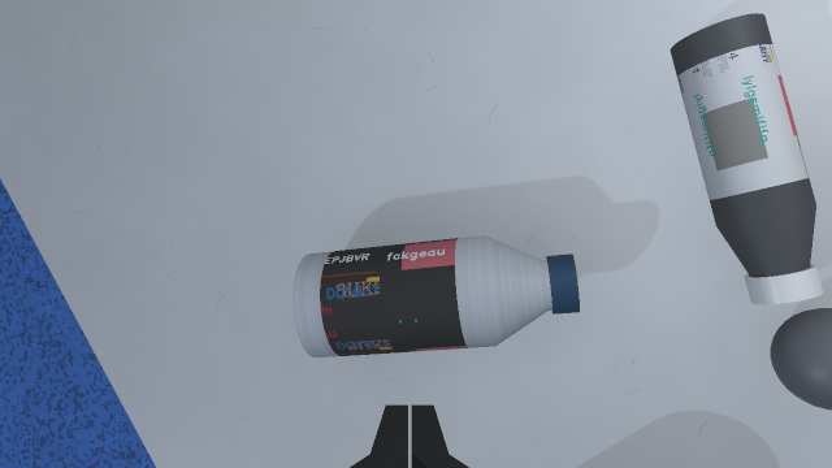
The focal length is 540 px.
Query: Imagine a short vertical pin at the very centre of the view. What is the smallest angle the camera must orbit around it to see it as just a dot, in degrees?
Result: 12
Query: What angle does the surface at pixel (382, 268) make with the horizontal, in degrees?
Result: 38
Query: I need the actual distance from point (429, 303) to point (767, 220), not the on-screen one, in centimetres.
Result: 16.1
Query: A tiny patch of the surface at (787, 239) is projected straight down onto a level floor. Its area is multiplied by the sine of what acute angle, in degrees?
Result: 73
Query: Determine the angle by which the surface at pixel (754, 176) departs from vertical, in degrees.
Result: 70
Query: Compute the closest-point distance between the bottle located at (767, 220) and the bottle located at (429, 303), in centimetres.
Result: 7.3
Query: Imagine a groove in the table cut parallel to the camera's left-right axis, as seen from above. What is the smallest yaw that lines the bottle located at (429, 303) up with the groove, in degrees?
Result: 6
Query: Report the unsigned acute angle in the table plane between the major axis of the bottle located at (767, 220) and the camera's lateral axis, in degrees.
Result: 77
